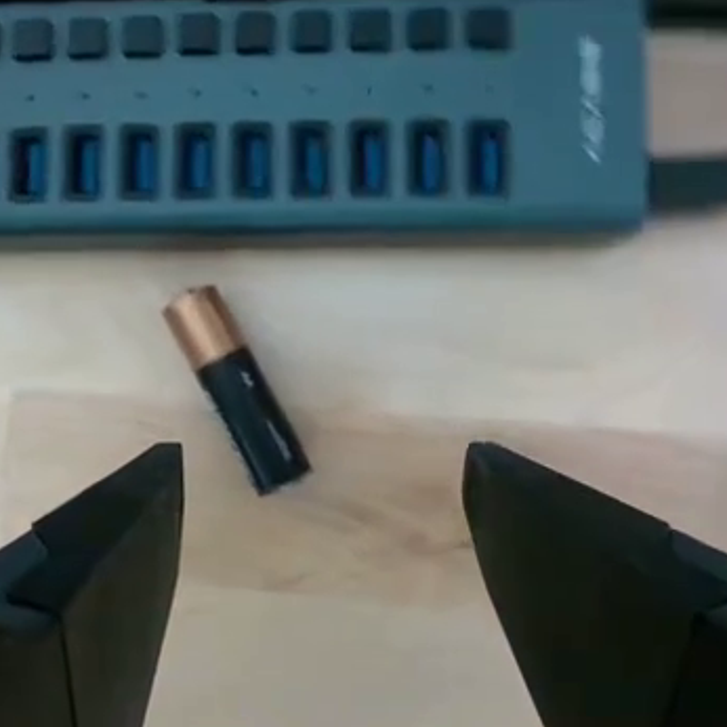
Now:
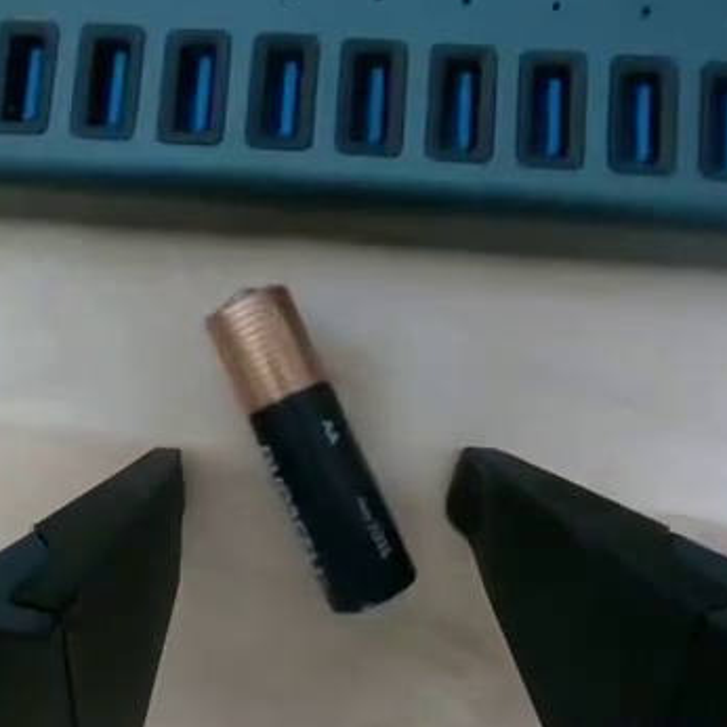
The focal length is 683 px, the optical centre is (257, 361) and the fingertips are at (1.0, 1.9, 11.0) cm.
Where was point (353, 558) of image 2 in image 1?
[267, 462]
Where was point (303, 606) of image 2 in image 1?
[239, 494]
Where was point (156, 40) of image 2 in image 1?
[112, 133]
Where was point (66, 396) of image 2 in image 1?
[78, 369]
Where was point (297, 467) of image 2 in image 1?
[227, 405]
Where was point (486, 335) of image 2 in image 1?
[355, 308]
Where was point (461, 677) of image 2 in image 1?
[352, 537]
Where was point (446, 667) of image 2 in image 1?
[340, 530]
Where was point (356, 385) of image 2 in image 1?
[269, 345]
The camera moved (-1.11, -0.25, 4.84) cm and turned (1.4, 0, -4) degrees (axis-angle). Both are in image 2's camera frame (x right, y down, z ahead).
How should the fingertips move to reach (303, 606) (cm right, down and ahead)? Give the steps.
Same point in image 1: (239, 494)
Lens distortion: small
With the camera's turn undone = (239, 494) rotated by (-1.4, 0, 4) degrees = (229, 510)
Parallax in y = 510 - 606 = -96 px
Pixels from centre = 510 - 361 = 149 px
Depth = (focal length × move down - pixels from centre × move ahead) / parallax = (683 × (-0.25) - 149 × 4.84) / (-96) = (-170.75 - 721.16) / (-96) = -891.91 / (-96) = 9.3 cm
Right of the camera = (x - centre x) × depth / focal length = (303 - 257) × 9.3 / 683 = 0.6 cm
Down from the camera = (y - centre y) × depth / focal length = (606 - 361) × 9.3 / 683 = 3.3 cm
Offset = (right, down, depth) - fingertips = (0.6, 3.3, 9.3) - (1.0, 1.9, 11.0) = (-0.4, 1.4, -1.7) cm
Between the fingers? yes
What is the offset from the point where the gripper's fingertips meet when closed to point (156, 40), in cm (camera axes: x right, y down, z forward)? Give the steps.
Same point in image 1: (112, 133)
Lens distortion: small
With the camera's turn undone = (112, 133) rotated by (-1.4, 0, 4) degrees = (129, 142)
Parallax in y = 142 - 40 = 102 px
Pixels from centre = 142 - 361 = -219 px
Depth = (focal length × move down - pixels from centre × move ahead) / parallax = (683 × (-0.25) - (-219) × 4.84) / 102 = (-170.75 - (-1059.96)) / 102 = 889.21 / 102 = 8.7 cm
Right of the camera = (x - centre x) × depth / focal length = (156 - 257) × 8.7 / 683 = -1.3 cm
Down from the camera = (y - centre y) × depth / focal length = (40 - 361) × 8.7 / 683 = -4.1 cm
Offset = (right, down, depth) - fingertips = (-1.3, -4.1, 8.7) - (1.0, 1.9, 11.0) = (-2.3, -6.0, -2.3) cm
Between the fingers? no
